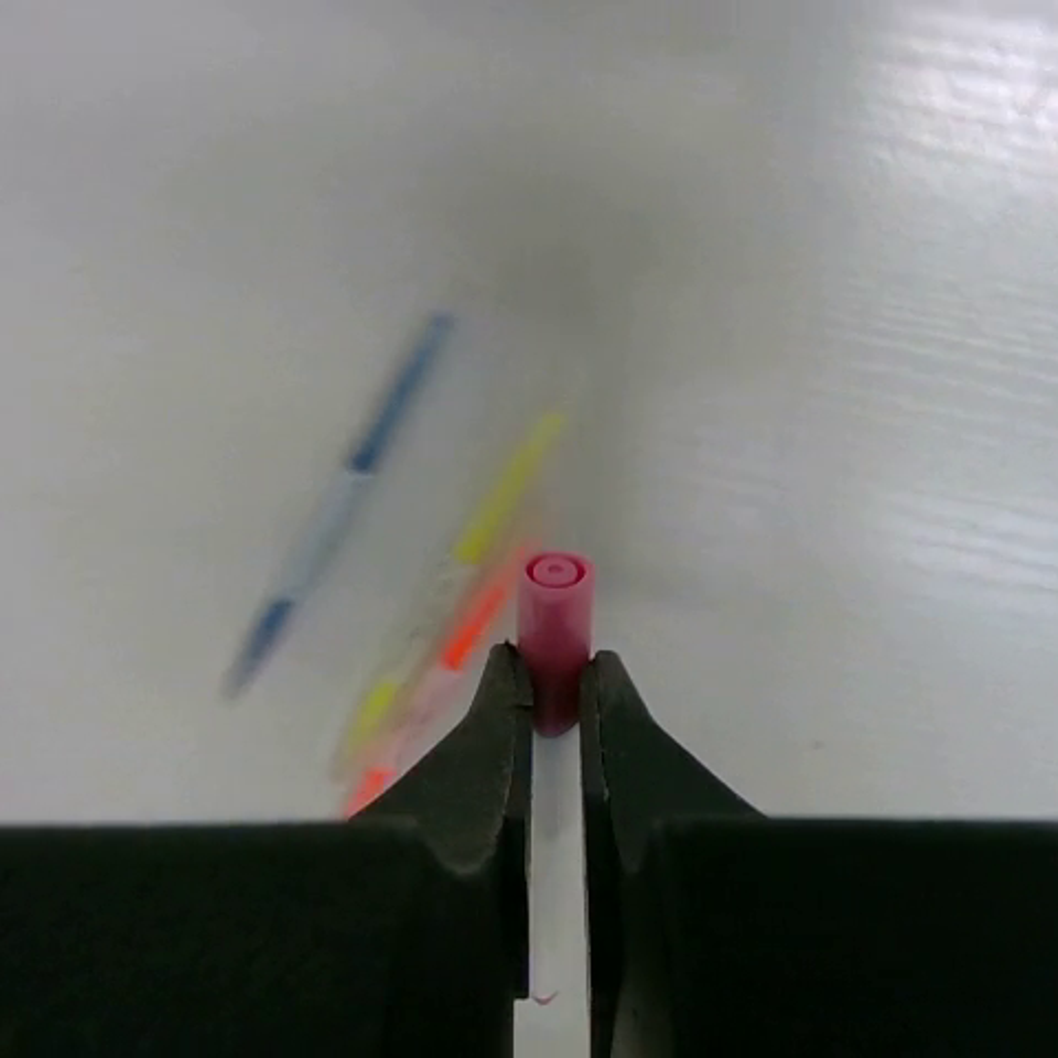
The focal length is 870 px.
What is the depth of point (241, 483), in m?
0.240
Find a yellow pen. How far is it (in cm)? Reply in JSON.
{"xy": [406, 660], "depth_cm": 25.6}
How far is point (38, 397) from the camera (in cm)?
24.3
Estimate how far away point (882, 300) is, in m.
0.180
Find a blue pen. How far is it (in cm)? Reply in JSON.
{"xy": [318, 545], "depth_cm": 24.4}
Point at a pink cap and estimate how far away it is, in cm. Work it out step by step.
Position in the image: (556, 578)
Edge pixels: (519, 644), (589, 644)
Size in the image = 589 - 519 = 70 px
True size ~ 1.1 cm
Distance from the camera = focal length * true size / size in the image = 870 * 1.1 / 70 = 13.7 cm
